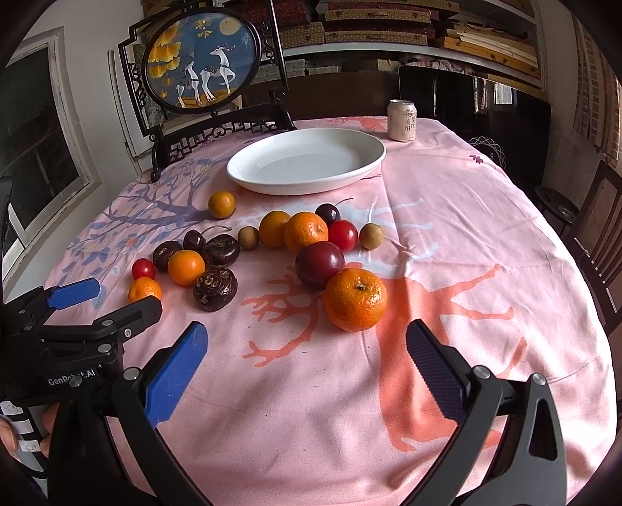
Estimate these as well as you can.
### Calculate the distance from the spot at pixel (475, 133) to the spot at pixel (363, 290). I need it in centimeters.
257.0 cm

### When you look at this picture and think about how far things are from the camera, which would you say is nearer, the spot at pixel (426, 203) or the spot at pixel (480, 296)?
the spot at pixel (480, 296)

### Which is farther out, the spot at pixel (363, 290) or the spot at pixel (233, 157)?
the spot at pixel (233, 157)

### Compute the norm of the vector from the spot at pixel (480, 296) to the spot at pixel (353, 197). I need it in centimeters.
19.0 cm

